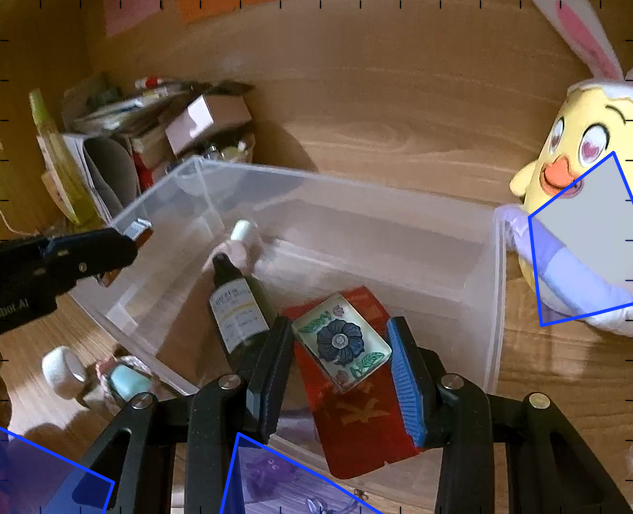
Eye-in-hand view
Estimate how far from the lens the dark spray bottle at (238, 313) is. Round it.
About 16 centimeters.
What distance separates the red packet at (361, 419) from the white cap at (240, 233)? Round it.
About 19 centimeters, straight-line.
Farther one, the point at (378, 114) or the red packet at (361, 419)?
It would be the point at (378, 114).
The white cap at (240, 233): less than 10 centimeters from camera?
Nope
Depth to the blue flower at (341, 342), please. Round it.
Estimated at 11 centimeters.
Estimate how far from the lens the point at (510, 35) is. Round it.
Somewhere near 16 centimeters.
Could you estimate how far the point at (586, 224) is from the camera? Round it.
The point at (586, 224) sits about 11 centimeters away.
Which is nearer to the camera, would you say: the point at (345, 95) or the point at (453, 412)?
Closer: the point at (453, 412)
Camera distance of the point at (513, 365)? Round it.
Approximately 16 centimeters.
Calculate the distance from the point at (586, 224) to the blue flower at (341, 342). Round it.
Looks like 15 centimeters.
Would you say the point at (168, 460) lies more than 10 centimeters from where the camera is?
Nope
